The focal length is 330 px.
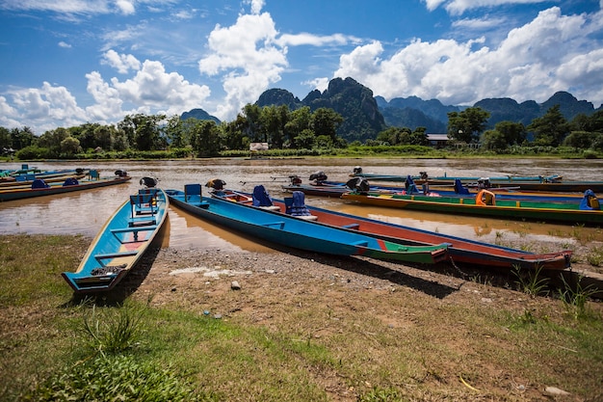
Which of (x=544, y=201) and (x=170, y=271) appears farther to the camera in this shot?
(x=544, y=201)

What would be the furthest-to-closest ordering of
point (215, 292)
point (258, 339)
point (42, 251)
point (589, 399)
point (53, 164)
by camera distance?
point (53, 164)
point (42, 251)
point (215, 292)
point (258, 339)
point (589, 399)

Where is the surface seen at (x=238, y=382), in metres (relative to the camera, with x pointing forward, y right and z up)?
(3.41, -0.64, -1.85)

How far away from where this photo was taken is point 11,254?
8234 mm

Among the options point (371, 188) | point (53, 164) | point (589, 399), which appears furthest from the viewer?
point (53, 164)

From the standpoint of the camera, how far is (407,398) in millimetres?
3232

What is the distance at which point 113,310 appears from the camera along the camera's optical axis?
507 cm

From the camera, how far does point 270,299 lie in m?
5.74

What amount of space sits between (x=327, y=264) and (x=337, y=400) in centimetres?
462

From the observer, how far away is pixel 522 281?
20.1 feet

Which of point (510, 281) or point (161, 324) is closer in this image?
point (161, 324)

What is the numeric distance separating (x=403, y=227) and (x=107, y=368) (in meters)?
7.04

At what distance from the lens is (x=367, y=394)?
3270 mm

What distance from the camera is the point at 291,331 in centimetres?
457

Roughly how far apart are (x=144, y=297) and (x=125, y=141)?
83.5 m

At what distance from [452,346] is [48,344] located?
4.92 meters

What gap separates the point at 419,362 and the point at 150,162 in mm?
62914

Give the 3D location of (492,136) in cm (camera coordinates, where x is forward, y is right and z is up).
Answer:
(7112, 4071, 1374)

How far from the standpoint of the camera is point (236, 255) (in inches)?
339

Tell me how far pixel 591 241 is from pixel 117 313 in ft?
39.4

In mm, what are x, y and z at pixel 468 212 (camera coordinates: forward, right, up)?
(13211, 6609, -457)

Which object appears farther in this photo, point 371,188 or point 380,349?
point 371,188

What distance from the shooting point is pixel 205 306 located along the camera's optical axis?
543cm
